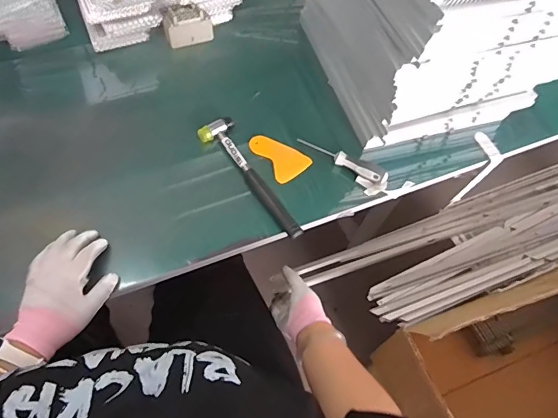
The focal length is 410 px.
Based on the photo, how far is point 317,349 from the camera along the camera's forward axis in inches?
23.04

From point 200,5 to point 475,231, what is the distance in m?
0.719

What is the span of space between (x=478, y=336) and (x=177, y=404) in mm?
789

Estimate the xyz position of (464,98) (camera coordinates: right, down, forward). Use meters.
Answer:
(0.276, -0.166, 0.640)

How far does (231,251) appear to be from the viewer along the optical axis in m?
0.617

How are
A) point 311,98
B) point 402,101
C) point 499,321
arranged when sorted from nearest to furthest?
1. point 402,101
2. point 499,321
3. point 311,98

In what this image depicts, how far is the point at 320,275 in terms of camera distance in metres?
0.816

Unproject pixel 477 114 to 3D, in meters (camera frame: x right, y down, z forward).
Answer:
(0.318, -0.154, 0.690)

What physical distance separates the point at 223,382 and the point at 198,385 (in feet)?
0.059

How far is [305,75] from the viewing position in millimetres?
1042

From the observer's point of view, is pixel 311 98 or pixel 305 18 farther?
pixel 311 98

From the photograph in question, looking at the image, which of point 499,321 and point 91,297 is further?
point 499,321

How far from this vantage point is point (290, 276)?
2.334ft

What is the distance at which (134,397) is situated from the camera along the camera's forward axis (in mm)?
292

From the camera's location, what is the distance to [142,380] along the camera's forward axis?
300 millimetres

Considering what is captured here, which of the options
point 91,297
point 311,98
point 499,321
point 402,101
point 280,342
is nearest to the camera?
point 91,297

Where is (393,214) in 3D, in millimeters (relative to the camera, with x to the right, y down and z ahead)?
(304, 13, 1146)

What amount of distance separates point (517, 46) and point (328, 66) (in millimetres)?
316

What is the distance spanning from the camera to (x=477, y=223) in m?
0.892

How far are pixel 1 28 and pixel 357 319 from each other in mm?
1176

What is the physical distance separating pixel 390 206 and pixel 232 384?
37.42 inches

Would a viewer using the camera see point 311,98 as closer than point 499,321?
No

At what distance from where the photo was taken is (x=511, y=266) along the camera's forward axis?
0.836 meters
